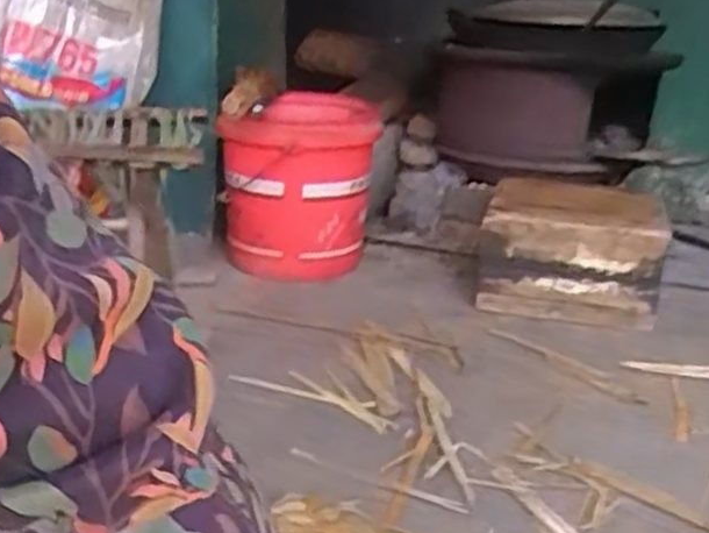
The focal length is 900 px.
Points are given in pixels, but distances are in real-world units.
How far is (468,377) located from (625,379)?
217mm

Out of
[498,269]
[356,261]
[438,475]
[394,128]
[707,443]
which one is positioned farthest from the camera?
[394,128]

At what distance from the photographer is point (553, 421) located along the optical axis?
3.383 feet

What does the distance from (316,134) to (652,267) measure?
22.03 inches

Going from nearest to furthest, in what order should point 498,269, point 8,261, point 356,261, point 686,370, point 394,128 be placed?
point 8,261 → point 686,370 → point 498,269 → point 356,261 → point 394,128

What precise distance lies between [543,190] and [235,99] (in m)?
0.52

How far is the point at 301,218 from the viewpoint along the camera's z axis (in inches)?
58.59

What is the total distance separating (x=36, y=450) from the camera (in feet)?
0.80

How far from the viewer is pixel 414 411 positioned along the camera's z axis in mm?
1052

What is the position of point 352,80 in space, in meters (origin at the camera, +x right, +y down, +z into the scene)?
(-0.006, -0.466, 2.277)

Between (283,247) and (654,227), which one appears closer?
(654,227)

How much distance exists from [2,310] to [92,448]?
0.05 m

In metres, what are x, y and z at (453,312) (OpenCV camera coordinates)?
(0.161, 0.075, 1.468)

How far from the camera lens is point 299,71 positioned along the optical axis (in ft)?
7.54

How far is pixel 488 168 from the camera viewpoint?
1.80m

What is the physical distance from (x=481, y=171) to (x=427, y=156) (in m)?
0.19

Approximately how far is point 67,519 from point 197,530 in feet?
0.12

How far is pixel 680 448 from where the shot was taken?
3.344 ft

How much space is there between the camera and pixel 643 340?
1352 mm

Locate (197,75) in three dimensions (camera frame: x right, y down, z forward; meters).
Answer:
(-0.291, -0.353, 1.655)

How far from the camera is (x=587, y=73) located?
1.69 m

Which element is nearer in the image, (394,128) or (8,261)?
(8,261)

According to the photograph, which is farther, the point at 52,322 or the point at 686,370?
the point at 686,370
